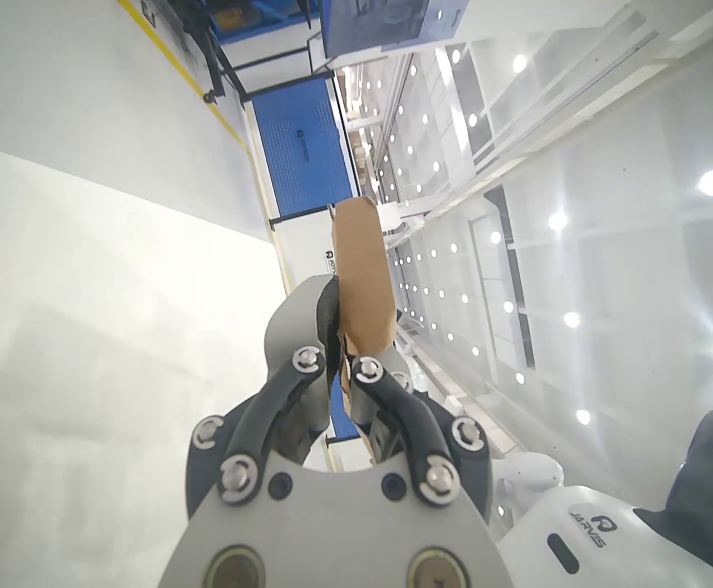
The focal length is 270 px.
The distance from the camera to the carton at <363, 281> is 0.126m.
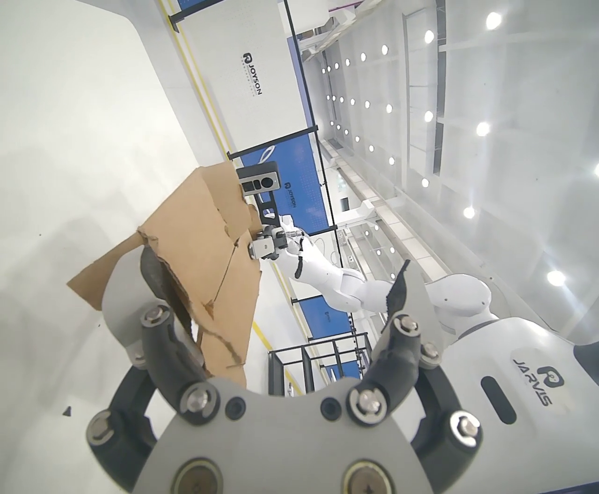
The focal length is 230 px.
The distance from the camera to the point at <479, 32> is 3.051m.
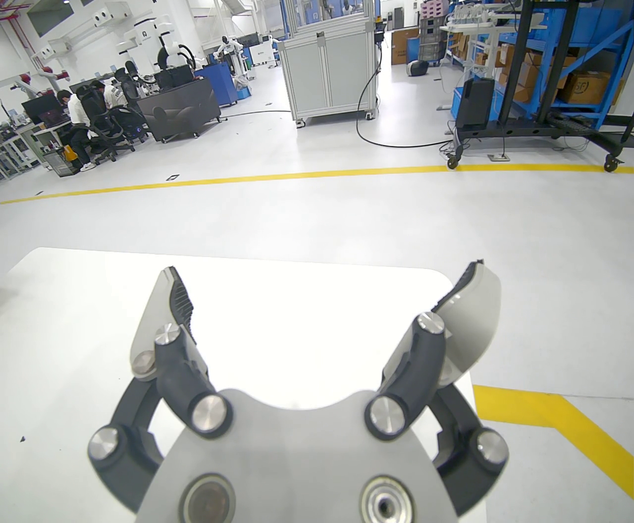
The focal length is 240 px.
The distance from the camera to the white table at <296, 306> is 0.327m.
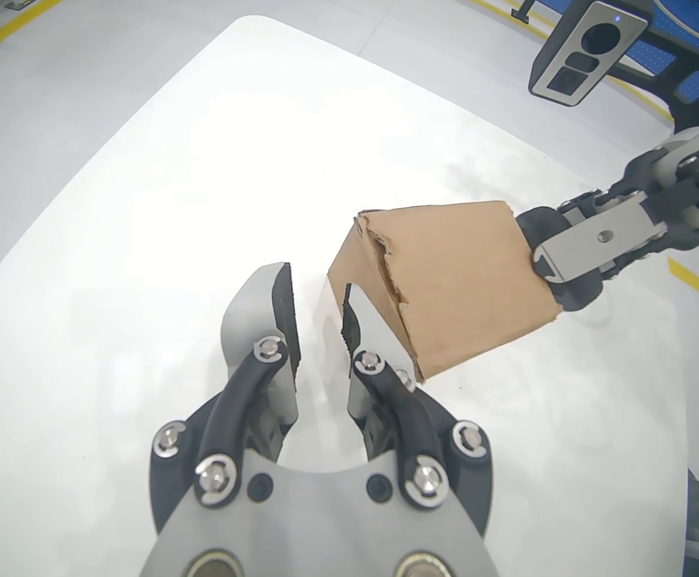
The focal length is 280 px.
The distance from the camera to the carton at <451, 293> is 0.132m.
